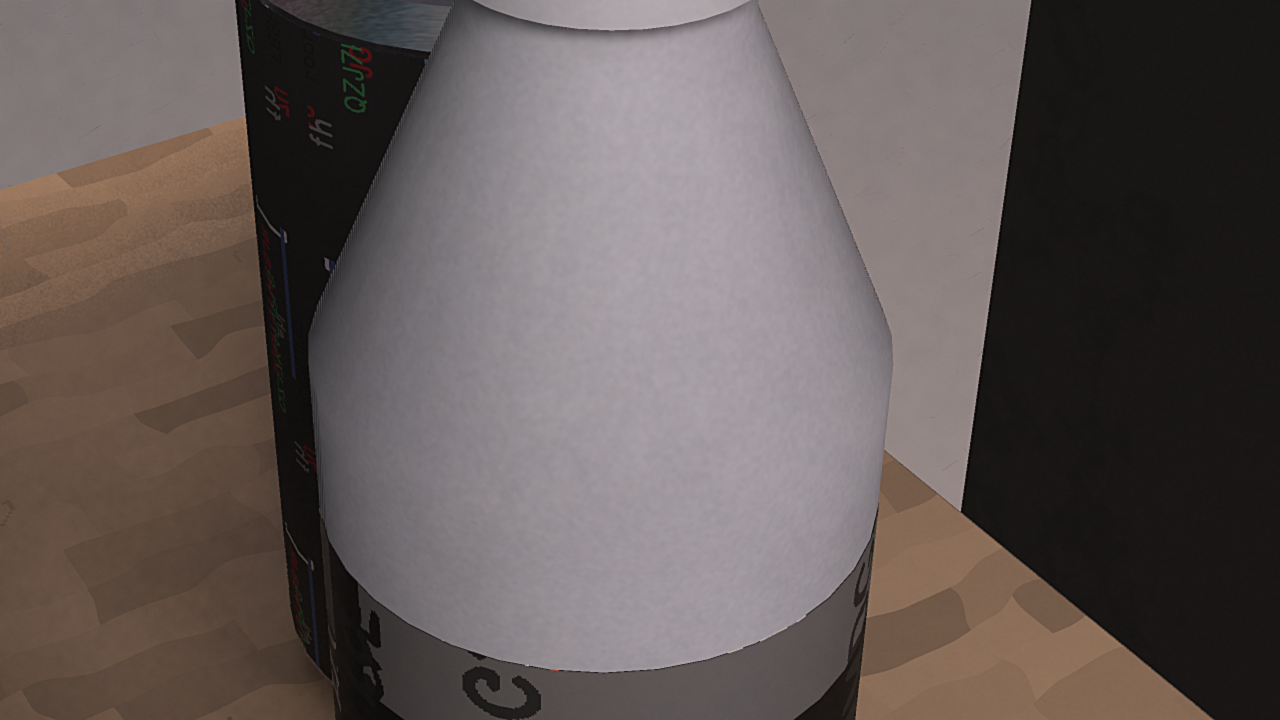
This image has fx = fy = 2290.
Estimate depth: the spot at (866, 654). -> about 35.9 cm
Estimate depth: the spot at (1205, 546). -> about 65.2 cm
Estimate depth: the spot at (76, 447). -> about 39.7 cm
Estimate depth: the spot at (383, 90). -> about 27.5 cm
